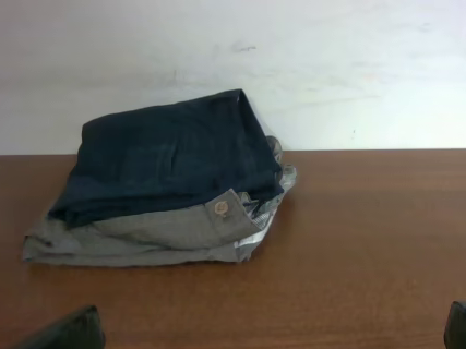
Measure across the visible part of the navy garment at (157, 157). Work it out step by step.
True size ≈ 24.4 cm
Edge pixels: (72, 169), (266, 142)
Size in the image = √((266 − 72)² + (169 − 142)²) = 196 px
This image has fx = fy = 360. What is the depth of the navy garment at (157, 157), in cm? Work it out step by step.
Distance = focal length × true size / size in the image = 360 × 24.4 / 196 = 44.8 cm
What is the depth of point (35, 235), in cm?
35.9
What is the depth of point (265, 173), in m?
0.425
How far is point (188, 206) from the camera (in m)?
0.365
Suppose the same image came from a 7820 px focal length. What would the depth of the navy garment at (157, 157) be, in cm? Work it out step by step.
Distance = focal length × true size / size in the image = 7820 × 24.4 / 196 = 973.5 cm
